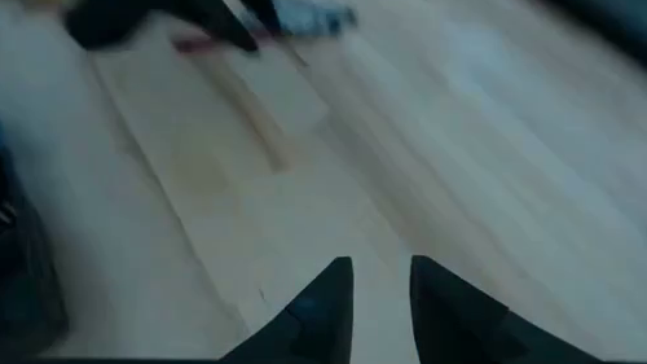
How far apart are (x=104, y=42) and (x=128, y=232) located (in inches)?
4.46

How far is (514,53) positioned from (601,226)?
6.66 inches

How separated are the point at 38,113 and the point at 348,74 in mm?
237

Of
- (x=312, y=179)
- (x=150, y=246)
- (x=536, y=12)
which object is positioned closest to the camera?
(x=150, y=246)

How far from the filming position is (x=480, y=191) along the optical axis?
11.20 inches

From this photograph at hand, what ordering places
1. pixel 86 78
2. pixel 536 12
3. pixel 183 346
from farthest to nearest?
pixel 536 12, pixel 86 78, pixel 183 346

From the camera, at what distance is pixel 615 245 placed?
26.1cm

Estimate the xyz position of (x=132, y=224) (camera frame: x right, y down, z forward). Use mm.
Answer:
(-121, 27, 271)

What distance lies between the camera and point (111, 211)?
0.906ft

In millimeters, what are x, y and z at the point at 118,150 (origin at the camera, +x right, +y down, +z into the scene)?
(-144, -22, 304)

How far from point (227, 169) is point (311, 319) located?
236 millimetres

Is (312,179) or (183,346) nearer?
(183,346)

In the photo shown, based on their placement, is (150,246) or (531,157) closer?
(150,246)

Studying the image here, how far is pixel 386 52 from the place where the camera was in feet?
1.19

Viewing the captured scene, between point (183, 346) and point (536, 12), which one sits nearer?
point (183, 346)

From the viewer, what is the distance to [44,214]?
10.83 inches

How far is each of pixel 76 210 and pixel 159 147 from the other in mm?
67

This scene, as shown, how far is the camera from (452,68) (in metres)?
0.35

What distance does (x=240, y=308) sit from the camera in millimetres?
240

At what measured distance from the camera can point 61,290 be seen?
0.25 meters

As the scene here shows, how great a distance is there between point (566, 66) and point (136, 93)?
35.3 cm

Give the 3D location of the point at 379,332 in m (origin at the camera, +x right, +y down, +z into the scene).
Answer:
(0.032, 0.085, 0.232)

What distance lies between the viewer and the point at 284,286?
0.25 meters
